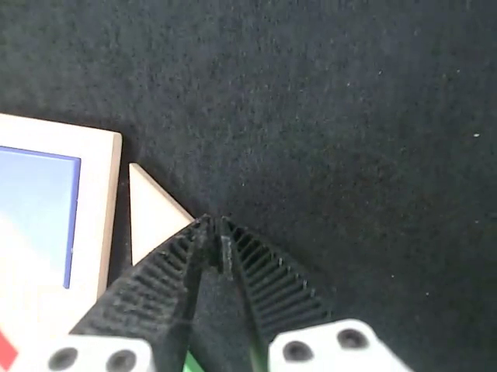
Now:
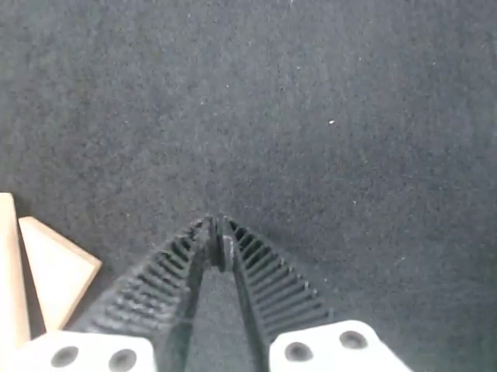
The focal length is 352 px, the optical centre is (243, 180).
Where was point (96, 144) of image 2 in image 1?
[225, 102]
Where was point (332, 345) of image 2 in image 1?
on the gripper
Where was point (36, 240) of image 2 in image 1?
[142, 189]
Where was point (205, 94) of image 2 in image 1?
[354, 76]
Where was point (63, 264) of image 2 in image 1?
[165, 220]
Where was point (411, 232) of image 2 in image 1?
out of view
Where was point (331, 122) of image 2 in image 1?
[476, 135]
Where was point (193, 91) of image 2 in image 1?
[343, 70]
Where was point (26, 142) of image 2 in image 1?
[150, 82]
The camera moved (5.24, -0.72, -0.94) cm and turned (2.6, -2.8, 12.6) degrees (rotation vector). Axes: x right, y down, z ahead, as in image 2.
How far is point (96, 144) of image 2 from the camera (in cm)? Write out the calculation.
In image 1: (225, 102)
Lens distortion: small
Without the rotation = (225, 102) rotated by (-2.6, 2.8, -12.6) degrees = (228, 122)
Shift in x = 228 - 96 = 132 px
Pixels from centre = 228 - 243 = -15 px
Depth = (focal length * move right - pixels from centre * move ahead) / shift = (352 * 5.24 - (-15) * (-0.94)) / 132 = (1844.48 - 14.1) / 132 = 1830.38 / 132 = 13.9 cm
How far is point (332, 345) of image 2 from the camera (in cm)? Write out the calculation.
In image 1: it moves with the camera, so can't triangulate
Depth: about 7.5 cm
